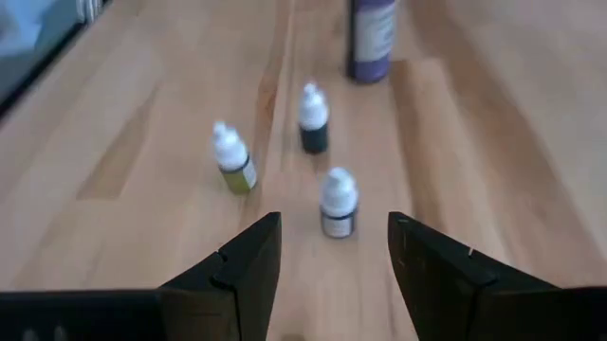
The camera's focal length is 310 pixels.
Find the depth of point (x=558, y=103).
Roughly 214mm from the viewpoint.
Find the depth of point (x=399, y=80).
Roughly 240mm from the viewpoint.
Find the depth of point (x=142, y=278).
Roughly 163mm from the viewpoint.
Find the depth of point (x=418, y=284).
Roughly 82mm from the viewpoint.
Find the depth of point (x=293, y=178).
Roughly 193mm from the viewpoint.
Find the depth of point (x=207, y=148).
Roughly 214mm from the viewpoint.
